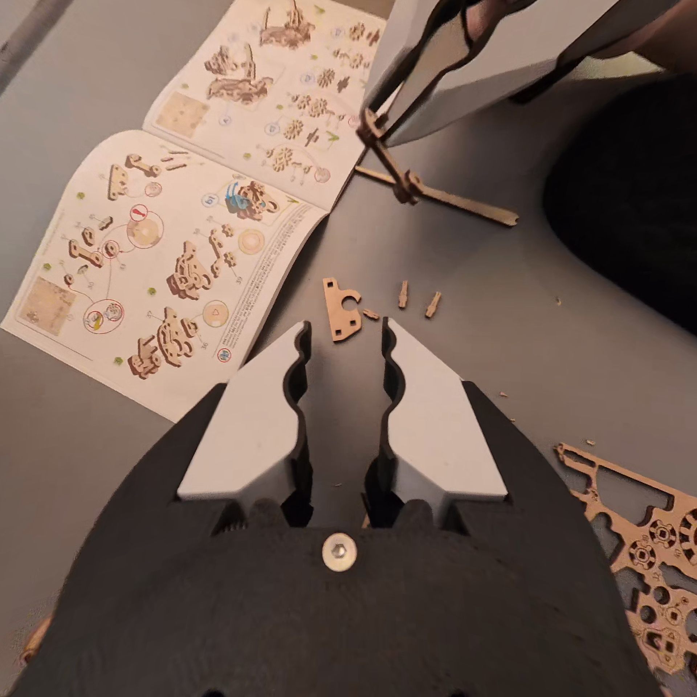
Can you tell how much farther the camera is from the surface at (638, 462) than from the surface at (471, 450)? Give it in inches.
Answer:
3.2 inches
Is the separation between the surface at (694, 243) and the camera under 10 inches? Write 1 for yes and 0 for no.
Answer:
1
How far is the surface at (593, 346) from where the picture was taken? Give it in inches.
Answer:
6.5 inches
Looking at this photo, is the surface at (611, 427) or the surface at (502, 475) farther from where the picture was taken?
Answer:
the surface at (611, 427)
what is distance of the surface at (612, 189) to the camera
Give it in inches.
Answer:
6.4 inches
